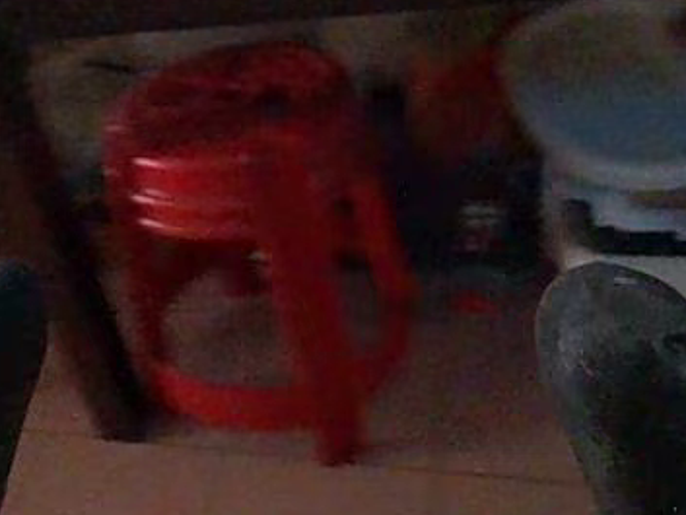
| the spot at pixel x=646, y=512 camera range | 3.2 inches. |
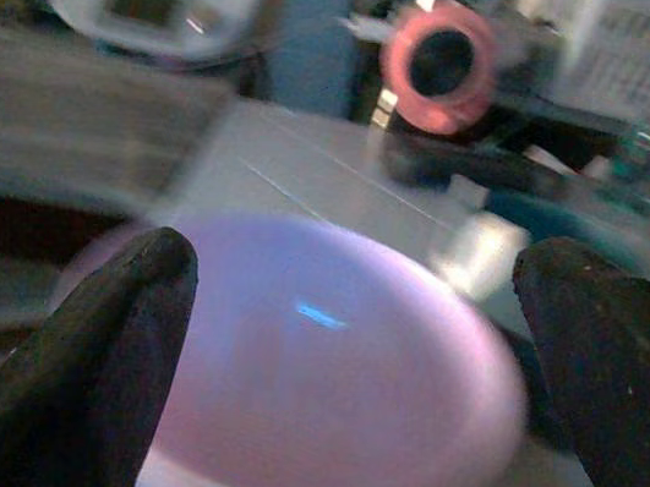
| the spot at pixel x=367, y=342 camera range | 8.3 inches. |
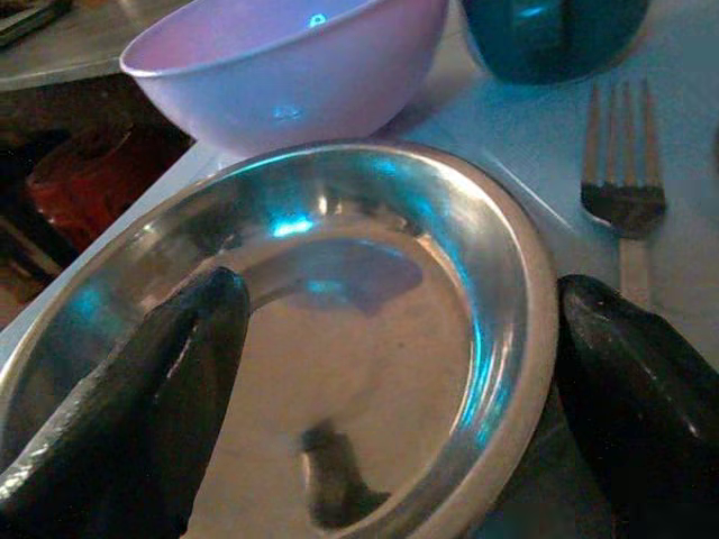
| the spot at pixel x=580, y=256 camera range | 5.1 inches. |
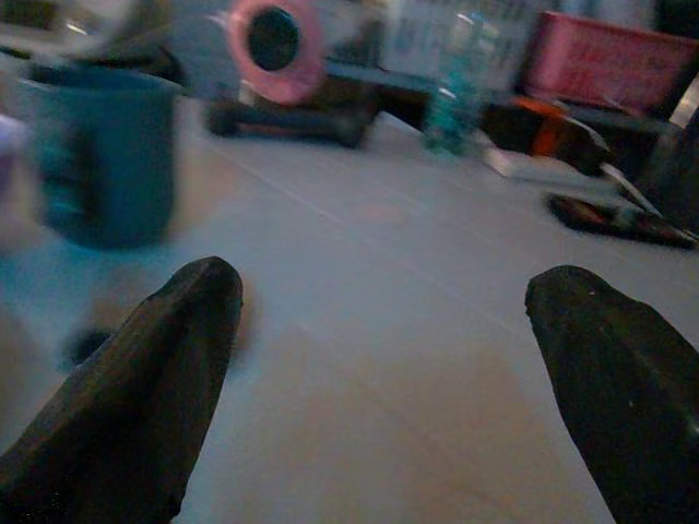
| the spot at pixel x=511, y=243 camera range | 14.4 inches. |
